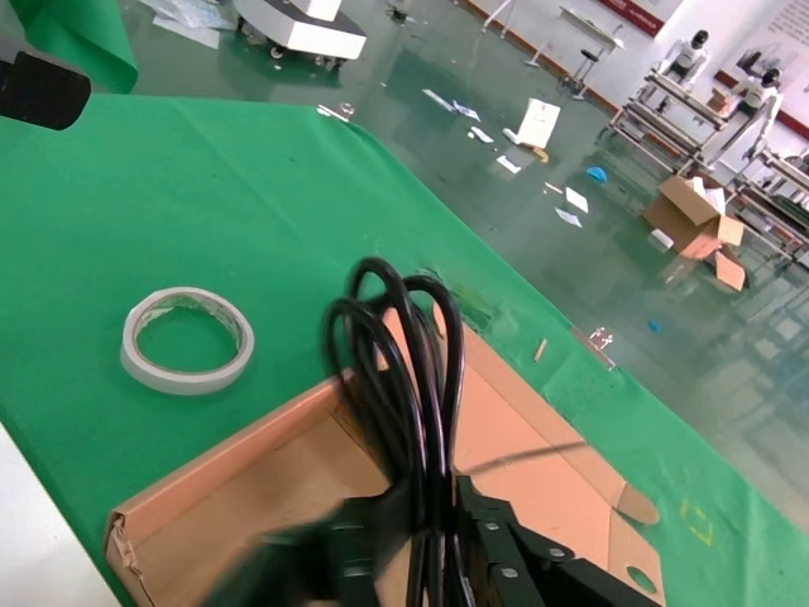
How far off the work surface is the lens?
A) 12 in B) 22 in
A) 12 in
